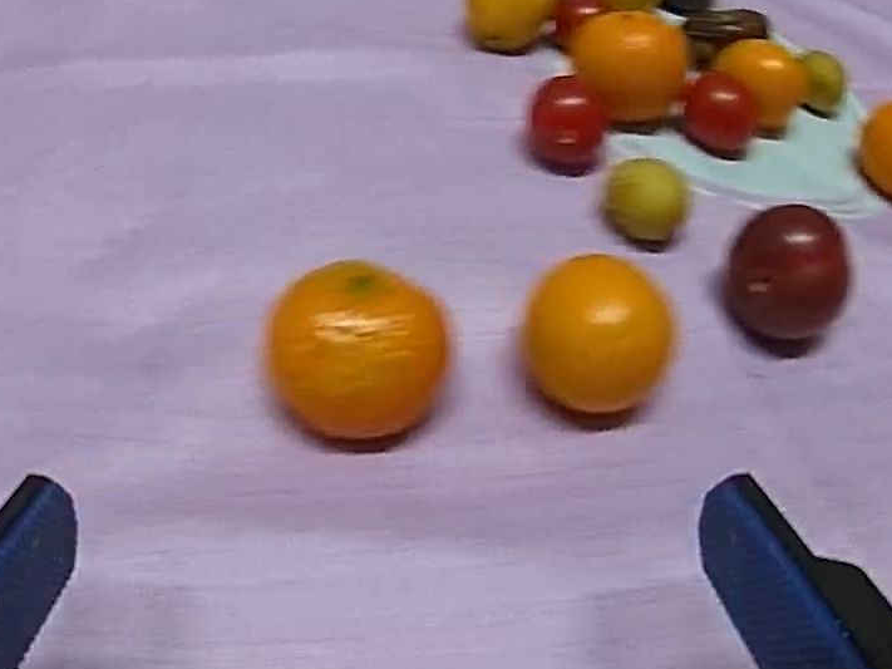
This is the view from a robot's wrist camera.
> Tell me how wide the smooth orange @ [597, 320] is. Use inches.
approx. 1.4 inches
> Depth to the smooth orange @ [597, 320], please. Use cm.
approx. 16.5 centimeters
